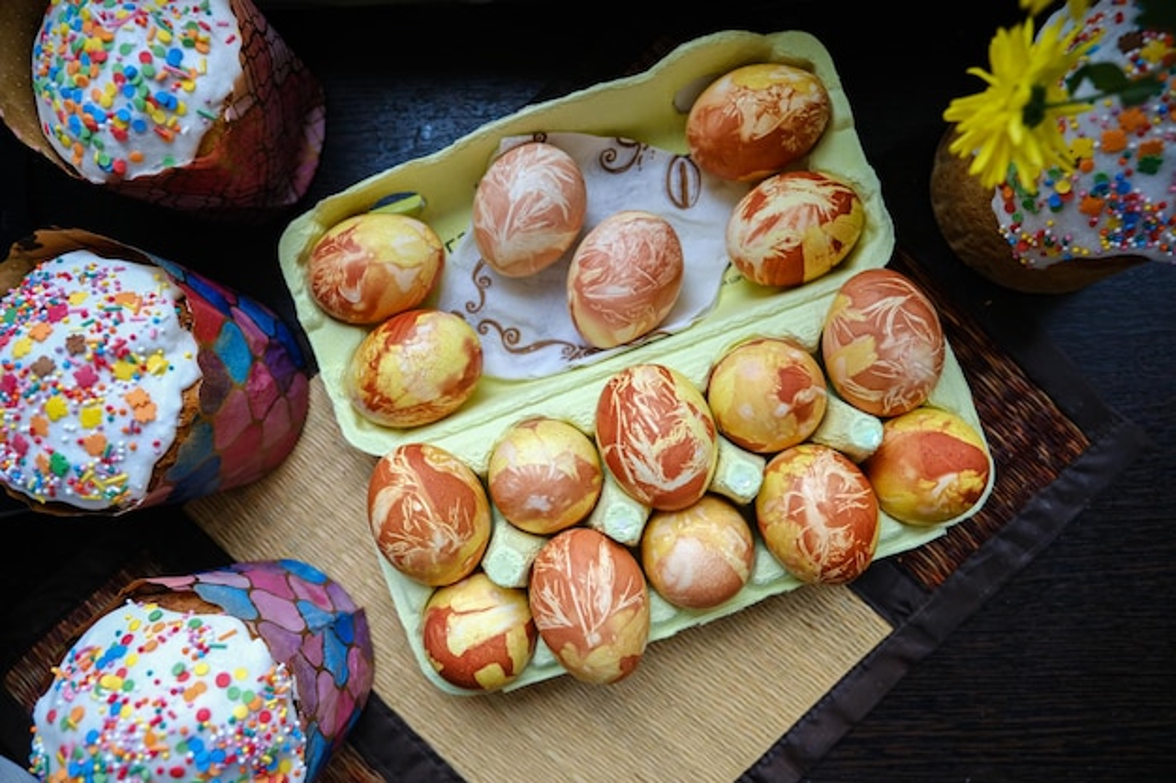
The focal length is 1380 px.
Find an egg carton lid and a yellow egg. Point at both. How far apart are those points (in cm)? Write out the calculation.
Egg carton lid: pixel (679, 352), depth: about 55.7 cm
Yellow egg: pixel (374, 267), depth: about 54.3 cm
Gap across the image: about 12.5 cm
Depth gap = 55.7 - 54.3 = 1.4 cm
Straight-line distance = sqrt(gap across the image^2 + depth gap^2) = sqrt(12.5^2 + 1.4^2) = 12.6 cm
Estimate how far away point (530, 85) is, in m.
0.617
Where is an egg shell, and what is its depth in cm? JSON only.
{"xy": [590, 605], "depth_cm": 52.0}
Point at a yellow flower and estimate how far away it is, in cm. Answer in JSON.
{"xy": [1019, 106], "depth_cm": 40.7}
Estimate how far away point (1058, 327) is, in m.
0.608
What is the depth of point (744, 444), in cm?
54.1
